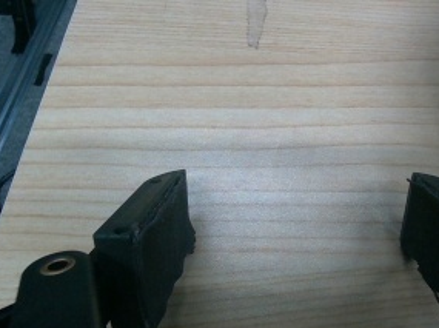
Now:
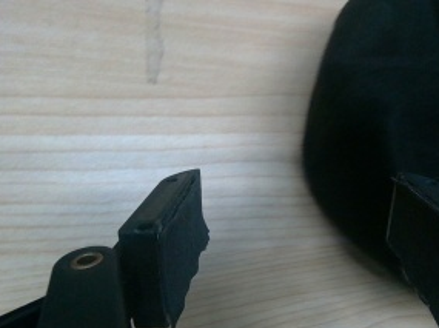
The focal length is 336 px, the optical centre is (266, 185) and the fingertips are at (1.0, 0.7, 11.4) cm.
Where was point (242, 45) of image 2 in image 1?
[365, 1]
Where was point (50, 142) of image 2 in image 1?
[132, 116]
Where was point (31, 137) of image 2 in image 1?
[112, 110]
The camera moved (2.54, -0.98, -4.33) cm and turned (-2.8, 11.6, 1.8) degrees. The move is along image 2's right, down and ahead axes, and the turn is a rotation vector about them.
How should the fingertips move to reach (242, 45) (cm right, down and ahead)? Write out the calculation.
Match in image 1: (365, 1)
Lens distortion: small
Without the rotation = (365, 1) rotated by (2.8, -11.6, -1.8) degrees = (290, -16)
Shift in y = -16 - 45 = -61 px
Pixels from centre = -16 - 185 = -201 px
Depth = (focal length · move down - pixels from centre · move ahead) / shift = (336 · (-0.98) - (-201) · (-4.33)) / (-61) = (-329.28 - 870.33) / (-61) = -1199.61 / (-61) = 19.7 cm
Right of the camera = (x - centre x) · depth / focal length = (242 - 266) · 19.7 / 336 = -1.4 cm
Down from the camera = (y - centre y) · depth / focal length = (45 - 185) · 19.7 / 336 = -8.2 cm
Offset = (right, down, depth) - fingertips = (-1.4, -8.2, 19.7) - (1.0, 0.7, 11.4) = (-2.4, -8.9, 8.3) cm
If I closed now, would that point be between the fingertips? no
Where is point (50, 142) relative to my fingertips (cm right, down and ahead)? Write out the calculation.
Match in image 1: (132, 116)
Lens distortion: small
Without the rotation = (132, 116) rotated by (2.8, -11.6, -1.8) degrees = (40, 96)
Shift in y = 96 - 142 = -46 px
Pixels from centre = 96 - 185 = -89 px
Depth = (focal length · move down - pixels from centre · move ahead) / shift = (336 · (-0.98) - (-89) · (-4.33)) / (-46) = (-329.28 - 385.37) / (-46) = -714.65 / (-46) = 15.5 cm
Right of the camera = (x - centre x) · depth / focal length = (50 - 266) · 15.5 / 336 = -10.0 cm
Down from the camera = (y - centre y) · depth / focal length = (142 - 185) · 15.5 / 336 = -2.0 cm
Offset = (right, down, depth) - fingertips = (-10.0, -2.0, 15.5) - (1.0, 0.7, 11.4) = (-11.0, -2.7, 4.1) cm
If I closed now, would that point be between the fingertips? no
